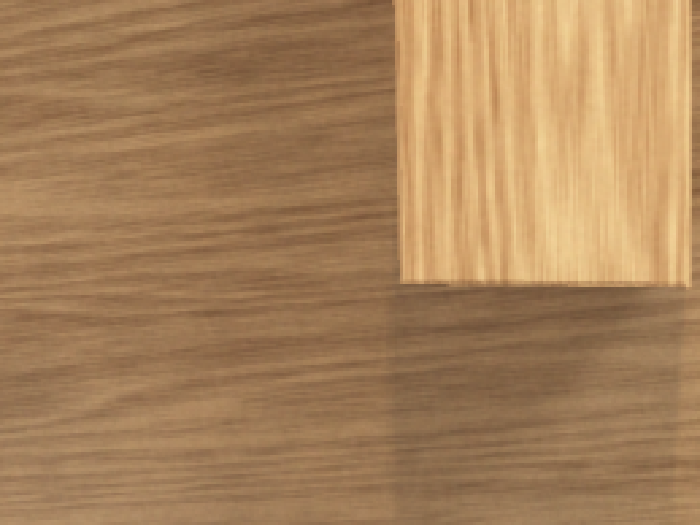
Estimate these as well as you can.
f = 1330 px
Please compute the straight-line distance between the surface at (x=155, y=87) and the surface at (x=252, y=285).
A: 16 millimeters B: 30 millimeters C: 55 millimeters D: 9 millimeters
Answer: C
distance from camera to the surface at (x=368, y=242)?
A: 1464 millimeters B: 154 millimeters C: 692 millimeters D: 327 millimeters
Answer: D
Tell me the distance between the surface at (x=187, y=491) and the surface at (x=368, y=242).
A: 51 millimeters B: 81 millimeters
Answer: B
I want to know how far the surface at (x=155, y=87) is from the camera.
A: 334 millimeters B: 584 millimeters
Answer: A
Where along the depth axis is the surface at (x=252, y=285), counting from the camera?
A: 159 millimeters B: 36 millimeters C: 76 millimeters D: 336 millimeters
Answer: D
